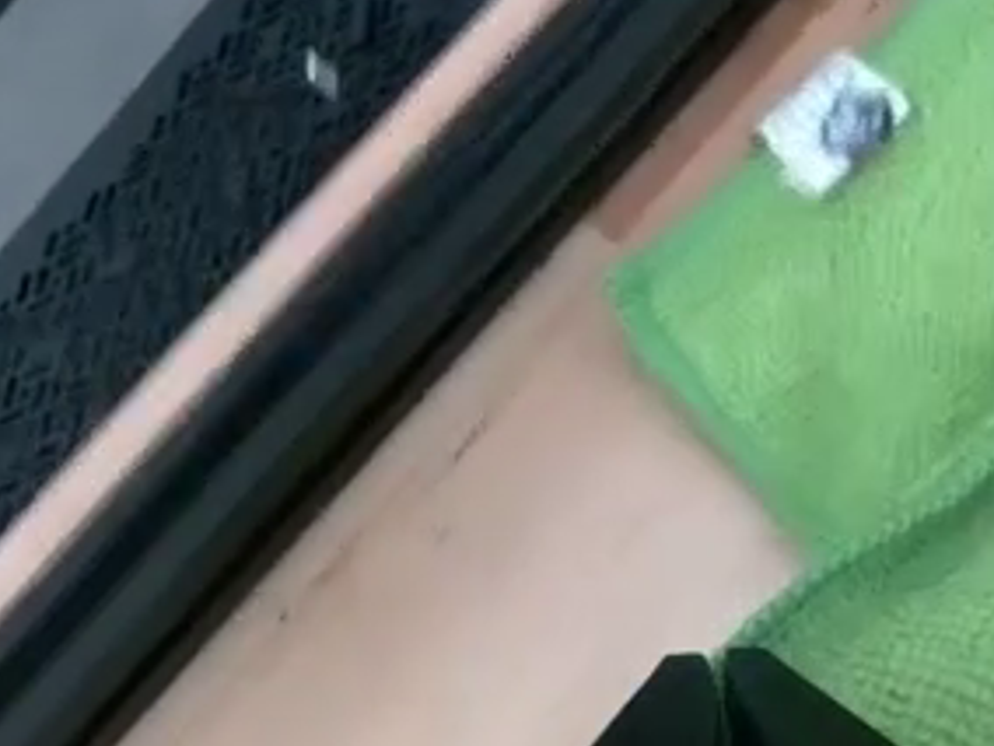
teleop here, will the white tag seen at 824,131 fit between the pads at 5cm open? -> Yep.
